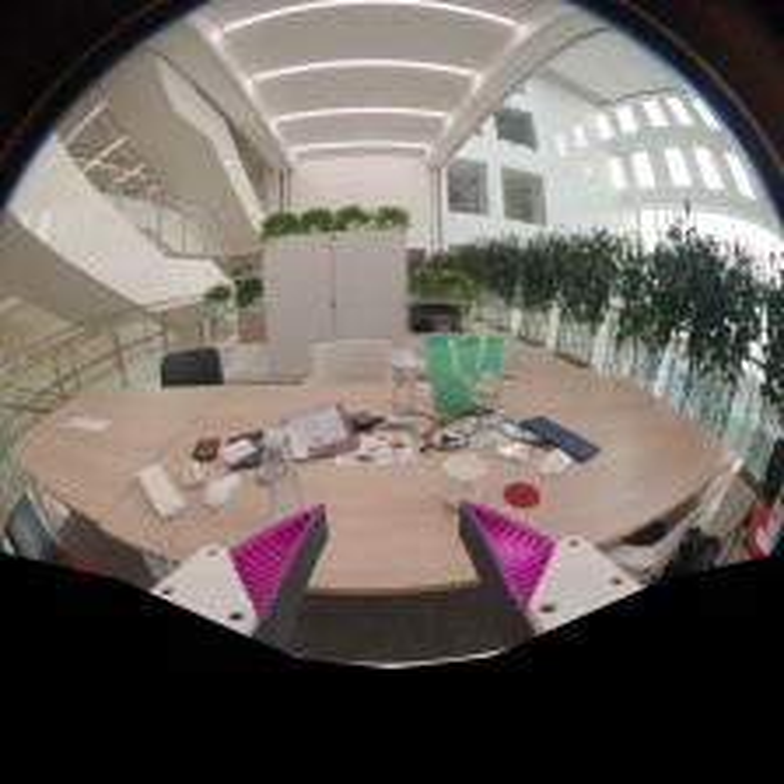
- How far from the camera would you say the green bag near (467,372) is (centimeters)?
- 101.0 centimeters
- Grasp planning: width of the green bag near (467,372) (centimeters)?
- 23.0 centimeters
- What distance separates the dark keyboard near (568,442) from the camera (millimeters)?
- 810 millimeters
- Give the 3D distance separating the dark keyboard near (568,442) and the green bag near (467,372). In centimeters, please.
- 41.0 centimeters
